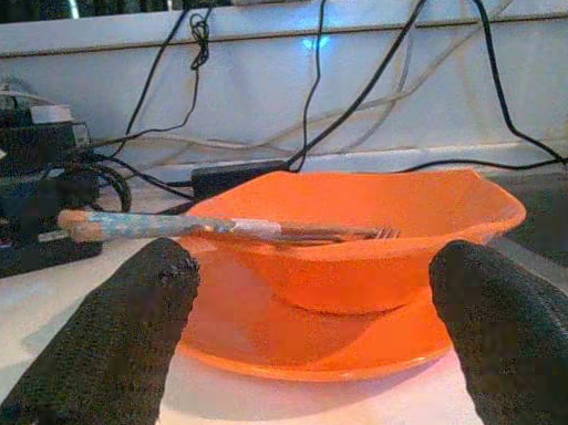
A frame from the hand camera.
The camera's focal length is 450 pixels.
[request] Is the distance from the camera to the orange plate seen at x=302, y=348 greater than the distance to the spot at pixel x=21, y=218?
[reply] no
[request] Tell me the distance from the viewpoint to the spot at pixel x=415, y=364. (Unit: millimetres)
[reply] Somewhere near 187 millimetres.
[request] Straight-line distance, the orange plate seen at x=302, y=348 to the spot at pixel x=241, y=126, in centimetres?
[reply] ~44.8 centimetres
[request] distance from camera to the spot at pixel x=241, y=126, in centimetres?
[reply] Roughly 62.4 centimetres from the viewpoint.
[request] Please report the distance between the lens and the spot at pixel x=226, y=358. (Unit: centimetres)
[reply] Close to 19.4 centimetres.
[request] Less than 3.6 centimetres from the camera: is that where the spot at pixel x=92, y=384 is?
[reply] no
